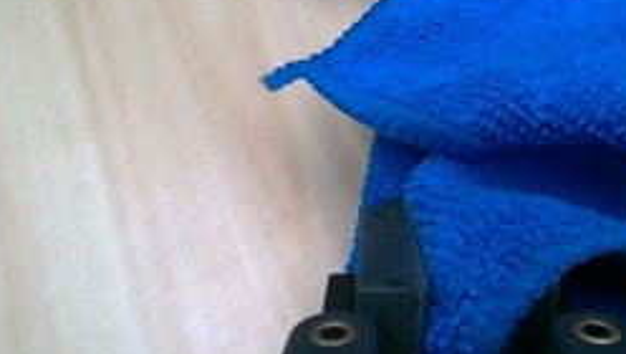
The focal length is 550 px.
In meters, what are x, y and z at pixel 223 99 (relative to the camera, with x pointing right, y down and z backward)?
(-0.023, -0.020, -0.148)

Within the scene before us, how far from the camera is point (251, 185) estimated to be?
5.26 inches

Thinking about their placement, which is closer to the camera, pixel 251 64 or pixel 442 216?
pixel 442 216

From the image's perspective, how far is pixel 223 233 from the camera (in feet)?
0.421

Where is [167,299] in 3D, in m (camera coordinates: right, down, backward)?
(-0.031, 0.027, -0.123)

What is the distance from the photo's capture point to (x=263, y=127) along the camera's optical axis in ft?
0.464

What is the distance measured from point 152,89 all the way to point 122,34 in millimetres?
24

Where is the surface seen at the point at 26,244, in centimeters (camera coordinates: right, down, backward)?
(-6.6, 1.6, -13.6)

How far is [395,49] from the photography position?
117 millimetres

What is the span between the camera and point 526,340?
6.9cm

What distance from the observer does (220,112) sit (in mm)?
146

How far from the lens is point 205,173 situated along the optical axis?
0.138 metres

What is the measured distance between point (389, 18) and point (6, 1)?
0.407 ft

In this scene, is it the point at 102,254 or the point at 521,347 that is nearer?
the point at 521,347

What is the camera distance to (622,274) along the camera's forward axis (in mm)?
84

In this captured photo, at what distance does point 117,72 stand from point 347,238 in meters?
0.082

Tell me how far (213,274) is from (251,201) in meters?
0.019

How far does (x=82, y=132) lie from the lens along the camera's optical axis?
150 millimetres

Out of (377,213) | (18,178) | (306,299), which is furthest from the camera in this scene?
(18,178)

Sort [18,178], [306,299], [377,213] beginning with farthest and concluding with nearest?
[18,178]
[306,299]
[377,213]

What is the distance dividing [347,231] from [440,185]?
0.122 ft

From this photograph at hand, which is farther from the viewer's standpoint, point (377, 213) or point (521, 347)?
point (377, 213)

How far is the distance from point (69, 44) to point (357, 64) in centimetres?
9.5
